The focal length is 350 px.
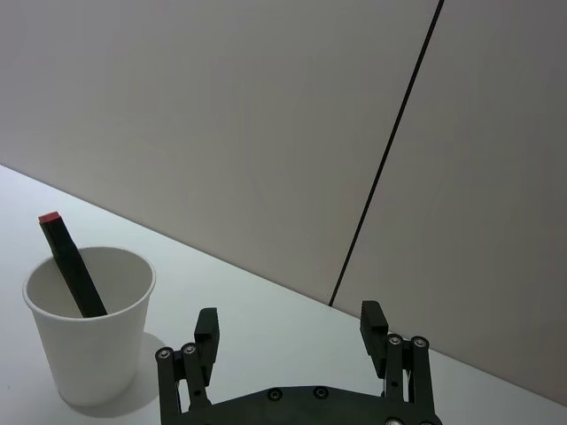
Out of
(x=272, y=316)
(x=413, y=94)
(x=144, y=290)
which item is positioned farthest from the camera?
(x=272, y=316)

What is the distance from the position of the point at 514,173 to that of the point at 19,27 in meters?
0.729

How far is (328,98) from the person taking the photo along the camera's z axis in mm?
435

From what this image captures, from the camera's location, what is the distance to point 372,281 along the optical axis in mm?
503

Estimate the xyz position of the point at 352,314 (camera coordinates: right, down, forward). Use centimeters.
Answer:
(10.3, 15.6, 53.2)

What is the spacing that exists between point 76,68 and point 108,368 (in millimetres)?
459

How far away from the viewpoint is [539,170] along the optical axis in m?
0.390

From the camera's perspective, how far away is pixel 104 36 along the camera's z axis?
1.642ft

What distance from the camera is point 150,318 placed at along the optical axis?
0.446 metres

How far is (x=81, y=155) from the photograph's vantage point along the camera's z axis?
1.941 feet

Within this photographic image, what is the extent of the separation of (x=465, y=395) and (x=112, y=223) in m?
0.581

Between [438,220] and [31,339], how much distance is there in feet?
1.603

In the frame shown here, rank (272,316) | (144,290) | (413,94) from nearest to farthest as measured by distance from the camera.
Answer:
(144,290), (413,94), (272,316)

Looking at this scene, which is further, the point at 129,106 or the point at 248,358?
the point at 129,106

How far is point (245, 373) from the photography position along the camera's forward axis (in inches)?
16.21

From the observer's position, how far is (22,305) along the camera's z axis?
1.308ft

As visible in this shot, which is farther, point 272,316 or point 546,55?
point 272,316

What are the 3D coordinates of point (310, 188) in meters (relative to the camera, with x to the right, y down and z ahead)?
(0.035, -0.034, 0.485)

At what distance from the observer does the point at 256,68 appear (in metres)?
0.450

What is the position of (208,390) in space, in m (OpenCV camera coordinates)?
(-0.084, 0.195, 0.379)

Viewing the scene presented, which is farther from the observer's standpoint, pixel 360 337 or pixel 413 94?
pixel 360 337

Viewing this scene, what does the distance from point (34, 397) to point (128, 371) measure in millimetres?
85

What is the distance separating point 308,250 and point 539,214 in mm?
292
